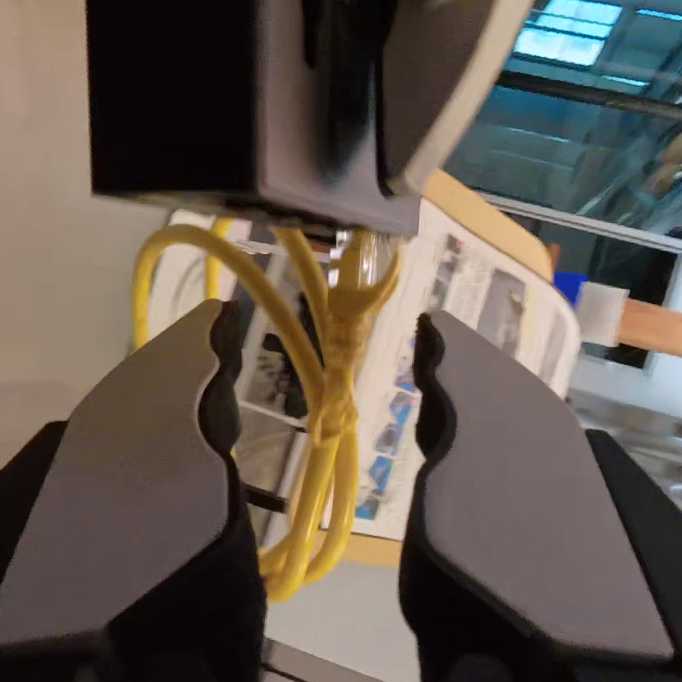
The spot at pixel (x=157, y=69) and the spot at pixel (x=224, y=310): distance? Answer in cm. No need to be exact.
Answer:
approx 6 centimetres
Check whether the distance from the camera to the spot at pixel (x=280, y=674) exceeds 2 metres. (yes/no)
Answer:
yes
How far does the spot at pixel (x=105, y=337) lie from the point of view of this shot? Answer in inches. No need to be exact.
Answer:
I'd estimate 16 inches.
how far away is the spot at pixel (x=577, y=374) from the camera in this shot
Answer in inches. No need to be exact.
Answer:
Around 162 inches.
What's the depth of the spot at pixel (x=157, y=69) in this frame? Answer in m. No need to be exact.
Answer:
Roughly 0.07 metres.
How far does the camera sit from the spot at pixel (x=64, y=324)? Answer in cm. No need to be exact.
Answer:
Maybe 36 centimetres.
